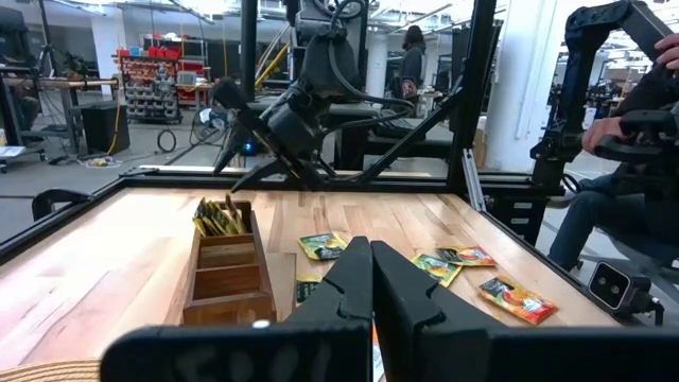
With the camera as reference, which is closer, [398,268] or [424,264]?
[398,268]

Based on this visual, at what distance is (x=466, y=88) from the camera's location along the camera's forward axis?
674mm

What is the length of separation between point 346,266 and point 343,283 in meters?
0.01

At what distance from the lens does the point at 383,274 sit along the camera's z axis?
3.27 inches

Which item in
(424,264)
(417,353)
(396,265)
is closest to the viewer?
(417,353)

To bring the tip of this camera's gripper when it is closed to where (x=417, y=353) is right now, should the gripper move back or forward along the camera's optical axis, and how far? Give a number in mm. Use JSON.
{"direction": "back", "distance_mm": 49}

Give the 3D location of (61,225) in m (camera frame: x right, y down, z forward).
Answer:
(-0.409, 0.045, 0.493)

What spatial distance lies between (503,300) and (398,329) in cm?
38.0

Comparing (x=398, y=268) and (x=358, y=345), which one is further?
(x=398, y=268)

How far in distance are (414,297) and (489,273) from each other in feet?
1.40

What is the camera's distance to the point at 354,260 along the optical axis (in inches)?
3.47

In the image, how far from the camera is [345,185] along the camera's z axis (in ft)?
2.39

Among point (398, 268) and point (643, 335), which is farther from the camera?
point (398, 268)

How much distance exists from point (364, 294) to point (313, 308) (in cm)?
1.1

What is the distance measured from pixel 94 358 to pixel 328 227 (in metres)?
0.33

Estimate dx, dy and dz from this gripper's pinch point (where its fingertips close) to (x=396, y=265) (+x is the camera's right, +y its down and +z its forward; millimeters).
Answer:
(3, -1, -24)

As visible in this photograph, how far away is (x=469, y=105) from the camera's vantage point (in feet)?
2.24

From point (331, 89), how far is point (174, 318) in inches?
11.41

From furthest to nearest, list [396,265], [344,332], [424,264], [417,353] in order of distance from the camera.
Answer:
[424,264]
[396,265]
[417,353]
[344,332]

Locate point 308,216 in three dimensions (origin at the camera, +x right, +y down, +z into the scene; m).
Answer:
(-0.058, 0.038, 0.581)

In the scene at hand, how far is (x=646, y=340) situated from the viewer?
3.7cm

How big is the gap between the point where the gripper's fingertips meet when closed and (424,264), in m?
0.37

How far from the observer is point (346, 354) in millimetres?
37

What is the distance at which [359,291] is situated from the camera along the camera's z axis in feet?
0.23

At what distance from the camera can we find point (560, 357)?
0.04 m

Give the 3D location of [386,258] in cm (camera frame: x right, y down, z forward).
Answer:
(1.2, 1.7, 9.0)
